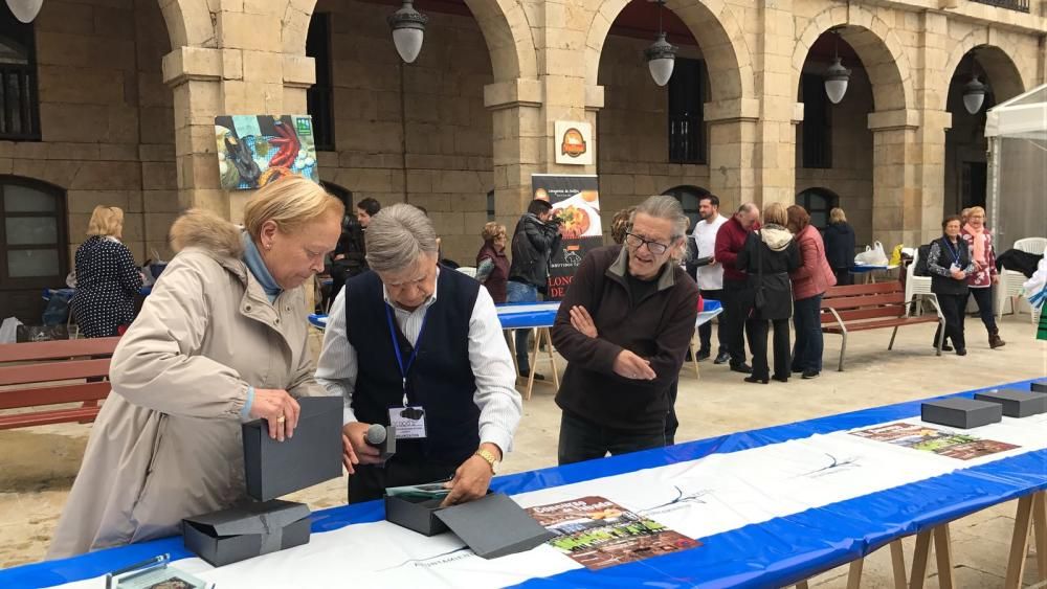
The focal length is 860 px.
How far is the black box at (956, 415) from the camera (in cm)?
322.5
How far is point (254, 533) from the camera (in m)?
1.99
